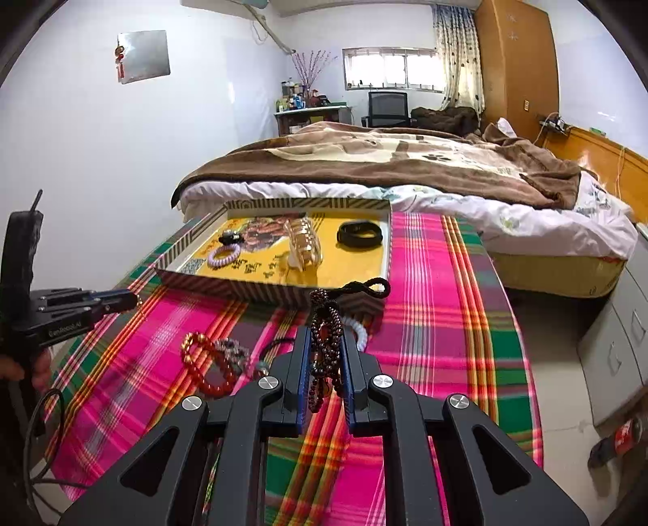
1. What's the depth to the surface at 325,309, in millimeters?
131 millimeters
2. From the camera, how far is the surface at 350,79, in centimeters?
220.5 centimeters
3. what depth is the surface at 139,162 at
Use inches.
42.6 inches
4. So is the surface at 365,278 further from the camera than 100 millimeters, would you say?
yes
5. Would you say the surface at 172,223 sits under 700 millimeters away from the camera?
no
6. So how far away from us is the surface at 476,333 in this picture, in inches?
8.5 inches
